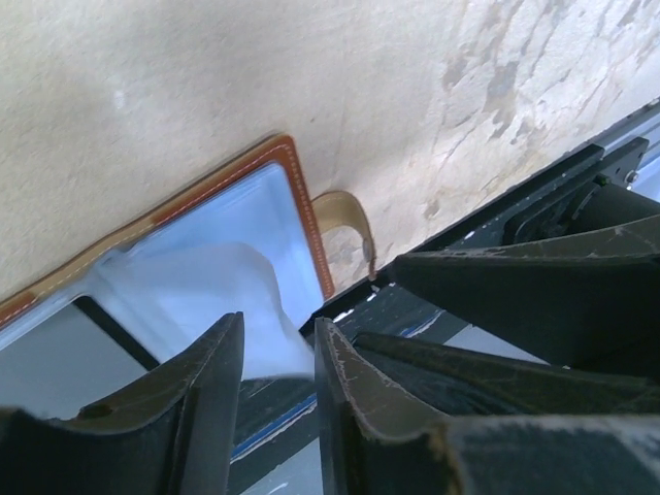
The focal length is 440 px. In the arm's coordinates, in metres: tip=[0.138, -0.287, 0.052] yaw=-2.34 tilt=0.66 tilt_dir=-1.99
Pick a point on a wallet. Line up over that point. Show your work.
Wallet: at (104, 319)
Where the gripper would land: (225, 268)
Error right in the picture: about -0.045 m
Error up in the picture: about -0.004 m
Picture right, in the arm's axes = (cos(yaw), sin(yaw)) = (cos(-2.34), sin(-2.34)) = (-0.696, -0.718)
Picture up, in the arm's axes = (-sin(yaw), cos(yaw)) = (0.718, -0.696)
Move = error right * picture right + error up * picture up = -0.045 * (-0.696, -0.718) + (-0.004) * (0.718, -0.696) = (0.028, 0.035) m
New position = tip + move = (0.138, -0.287) + (0.028, 0.035) = (0.166, -0.252) m
Distance to move = sqrt(0.028^2 + 0.035^2) = 0.045 m
Lined up already (within 0.02 m)? 0.045 >= 0.02, so no
